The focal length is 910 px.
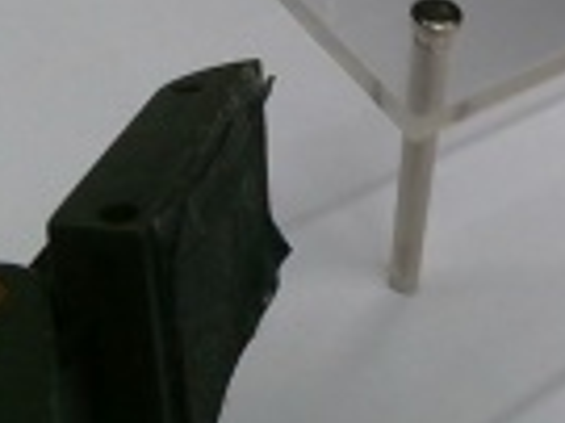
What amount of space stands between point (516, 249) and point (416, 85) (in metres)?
0.075

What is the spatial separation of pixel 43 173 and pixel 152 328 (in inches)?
4.70

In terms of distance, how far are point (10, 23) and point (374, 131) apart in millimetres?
82

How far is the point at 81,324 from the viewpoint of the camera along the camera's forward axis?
78mm

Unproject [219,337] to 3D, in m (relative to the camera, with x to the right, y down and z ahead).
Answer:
(-0.005, 0.012, 0.089)

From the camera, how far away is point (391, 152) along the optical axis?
201 mm

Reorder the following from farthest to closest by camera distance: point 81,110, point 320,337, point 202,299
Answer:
point 81,110 > point 320,337 > point 202,299

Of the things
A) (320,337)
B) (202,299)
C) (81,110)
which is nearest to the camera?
(202,299)

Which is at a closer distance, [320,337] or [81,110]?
[320,337]

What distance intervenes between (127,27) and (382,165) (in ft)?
0.215

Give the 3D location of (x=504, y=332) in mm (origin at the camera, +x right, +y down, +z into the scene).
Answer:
(45, 24, 180)

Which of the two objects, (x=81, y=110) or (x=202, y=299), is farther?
(x=81, y=110)

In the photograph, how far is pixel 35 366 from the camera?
0.221 feet

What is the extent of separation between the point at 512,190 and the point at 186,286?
0.439ft

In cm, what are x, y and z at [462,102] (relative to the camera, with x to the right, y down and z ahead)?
(2.6, -1.5, 12.6)

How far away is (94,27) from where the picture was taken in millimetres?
210

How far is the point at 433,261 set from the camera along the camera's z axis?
0.614 ft

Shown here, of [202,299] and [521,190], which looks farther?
[521,190]

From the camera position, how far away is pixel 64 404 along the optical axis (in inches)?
2.72

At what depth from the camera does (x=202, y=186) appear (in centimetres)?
8.3

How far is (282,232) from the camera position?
0.188m

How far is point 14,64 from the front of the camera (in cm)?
20.3

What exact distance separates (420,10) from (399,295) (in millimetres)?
70
